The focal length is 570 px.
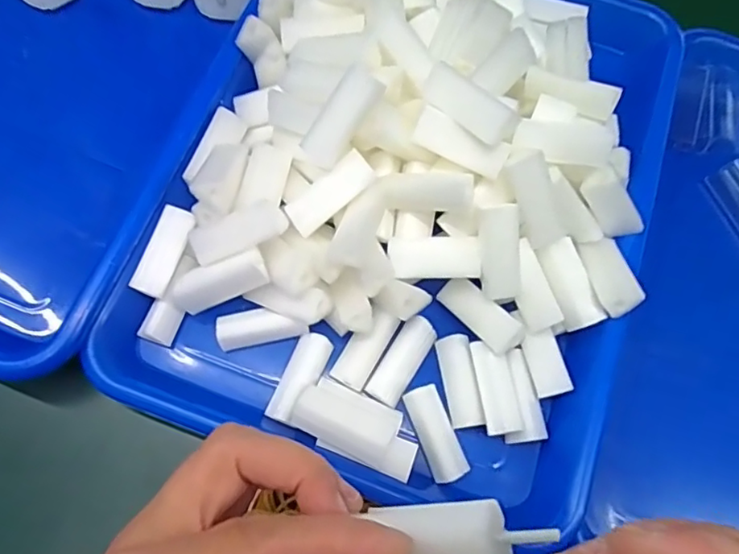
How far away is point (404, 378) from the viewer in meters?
0.291

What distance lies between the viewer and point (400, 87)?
0.957 ft

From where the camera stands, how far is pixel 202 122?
0.301m

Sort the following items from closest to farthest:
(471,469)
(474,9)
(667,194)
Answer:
1. (471,469)
2. (474,9)
3. (667,194)

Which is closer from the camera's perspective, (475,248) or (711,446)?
(475,248)

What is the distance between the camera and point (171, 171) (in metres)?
0.289

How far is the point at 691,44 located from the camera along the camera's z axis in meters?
0.361

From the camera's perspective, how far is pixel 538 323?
288 millimetres

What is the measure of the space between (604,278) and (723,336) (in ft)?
0.329

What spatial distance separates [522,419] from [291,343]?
0.121m

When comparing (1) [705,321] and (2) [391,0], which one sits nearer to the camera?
(2) [391,0]

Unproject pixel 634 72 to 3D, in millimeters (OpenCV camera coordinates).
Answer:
(166, -128, 367)

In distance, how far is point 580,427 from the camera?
0.278 m

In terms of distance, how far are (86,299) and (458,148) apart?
190 millimetres

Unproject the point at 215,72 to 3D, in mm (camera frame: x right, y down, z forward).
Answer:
(-84, -111, 310)

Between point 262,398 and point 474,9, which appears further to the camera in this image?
point 474,9

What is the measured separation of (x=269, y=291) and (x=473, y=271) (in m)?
0.103

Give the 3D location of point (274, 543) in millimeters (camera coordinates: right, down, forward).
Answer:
(-26, 72, 154)

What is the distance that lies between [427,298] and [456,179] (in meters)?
0.057

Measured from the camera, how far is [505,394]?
0.931 feet

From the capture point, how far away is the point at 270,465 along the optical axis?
0.585 feet

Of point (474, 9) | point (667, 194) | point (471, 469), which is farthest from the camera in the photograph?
point (667, 194)

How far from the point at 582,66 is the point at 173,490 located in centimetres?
28.9
